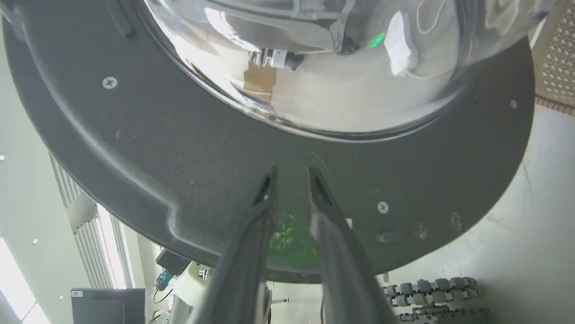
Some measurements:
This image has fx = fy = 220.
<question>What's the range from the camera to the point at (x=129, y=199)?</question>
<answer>0.095 m.</answer>
